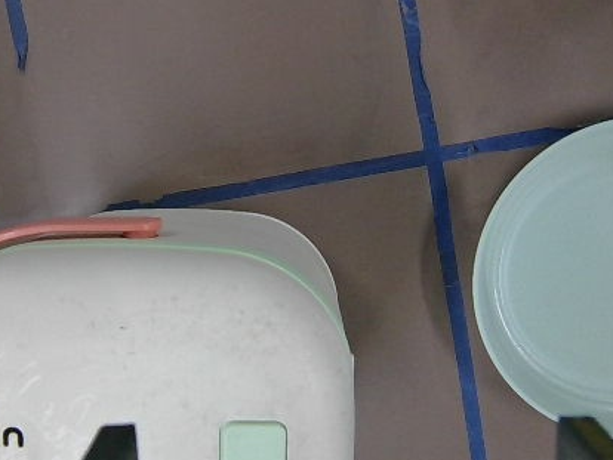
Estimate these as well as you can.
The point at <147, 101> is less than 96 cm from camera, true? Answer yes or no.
Yes.
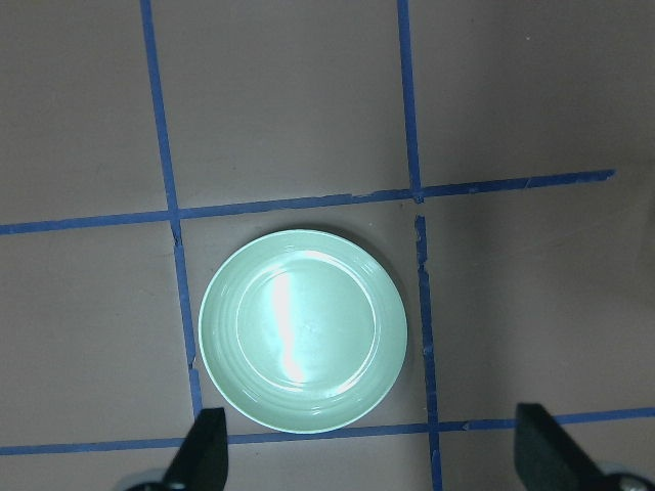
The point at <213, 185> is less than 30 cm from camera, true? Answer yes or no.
No.
